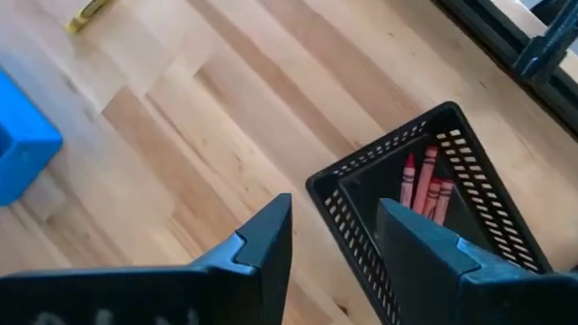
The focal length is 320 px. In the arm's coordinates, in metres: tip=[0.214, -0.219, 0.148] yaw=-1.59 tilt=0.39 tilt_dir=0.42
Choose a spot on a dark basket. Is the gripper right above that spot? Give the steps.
Dark basket: at (348, 187)
Where the gripper would land: (357, 175)
Gap right in the picture ≈ -0.008 m
Gap up in the picture ≈ -0.011 m
Picture right, in the arm's axes = (cos(yaw), sin(yaw)) = (cos(-1.59), sin(-1.59)) = (-0.019, -1.000)
Picture up, in the arm's axes = (-sin(yaw), cos(yaw)) = (1.000, -0.019)
Move = gap right · picture right + gap up · picture up = -0.008 · (-0.019, -1.000) + (-0.011) · (1.000, -0.019) = (-0.011, 0.008) m
Target = tip + move = (0.214, -0.219) + (-0.011, 0.008) = (0.203, -0.211) m
Length of the move = √((-0.011)² + 0.008²) = 0.014 m
Lined up (within 0.02 m)? 0.014 < 0.02, so yes
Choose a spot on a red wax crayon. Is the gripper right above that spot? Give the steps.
Red wax crayon: at (447, 183)
Where the gripper would land: (357, 175)
Gap right in the picture ≈ 0.071 m
Gap up in the picture ≈ -0.006 m
Picture right, in the arm's axes = (cos(yaw), sin(yaw)) = (cos(-1.59), sin(-1.59)) = (-0.019, -1.000)
Picture up, in the arm's axes = (-sin(yaw), cos(yaw)) = (1.000, -0.019)
Move = gap right · picture right + gap up · picture up = 0.071 · (-0.019, -1.000) + (-0.006) · (1.000, -0.019) = (-0.007, -0.071) m
Target = tip + move = (0.214, -0.219) + (-0.007, -0.071) = (0.207, -0.290) m
Length of the move = √((-0.007)² + (-0.071)²) = 0.071 m
Lined up (within 0.02 m)? 0.071 ≥ 0.02, so no
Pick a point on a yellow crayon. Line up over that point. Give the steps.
Yellow crayon: at (76, 24)
Where the gripper would land: (357, 175)
Gap right in the picture ≈ -0.263 m
Gap up in the picture ≈ 0.138 m
Picture right, in the arm's axes = (cos(yaw), sin(yaw)) = (cos(-1.59), sin(-1.59)) = (-0.019, -1.000)
Picture up, in the arm's axes = (-sin(yaw), cos(yaw)) = (1.000, -0.019)
Move = gap right · picture right + gap up · picture up = -0.263 · (-0.019, -1.000) + 0.138 · (1.000, -0.019) = (0.143, 0.260) m
Target = tip + move = (0.214, -0.219) + (0.143, 0.260) = (0.357, 0.041) m
Length of the move = √(0.143² + 0.260²) = 0.297 m
Lined up already (within 0.02 m)? 0.297 ≥ 0.02, so no
